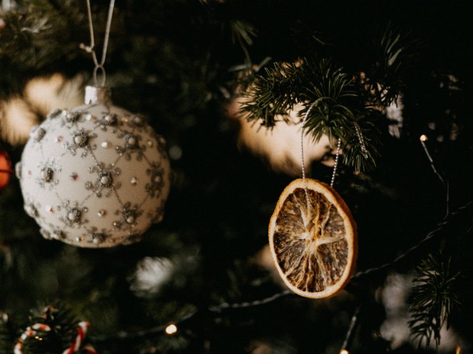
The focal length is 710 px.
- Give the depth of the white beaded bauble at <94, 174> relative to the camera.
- About 384 millimeters from the camera.
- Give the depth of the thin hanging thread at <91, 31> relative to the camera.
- About 397 millimeters from the camera.
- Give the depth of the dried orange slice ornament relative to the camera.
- About 361 millimeters from the camera.
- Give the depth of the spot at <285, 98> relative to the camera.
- About 358 millimeters from the camera.
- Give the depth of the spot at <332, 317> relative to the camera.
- About 528 millimeters from the camera.
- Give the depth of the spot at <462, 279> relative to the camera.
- About 354 millimeters from the camera.
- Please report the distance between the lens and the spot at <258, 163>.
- I'd estimate 509 millimeters.
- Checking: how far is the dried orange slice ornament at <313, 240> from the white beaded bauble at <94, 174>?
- I get 122 millimeters.
